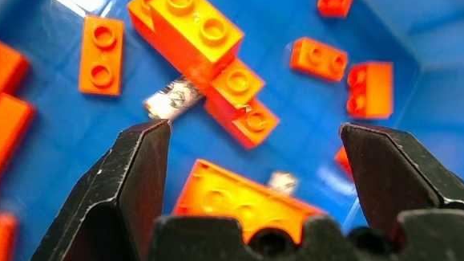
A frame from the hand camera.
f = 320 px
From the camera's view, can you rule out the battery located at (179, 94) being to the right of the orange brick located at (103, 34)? no
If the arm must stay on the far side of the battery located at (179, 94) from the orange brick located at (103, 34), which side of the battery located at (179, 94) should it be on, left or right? right
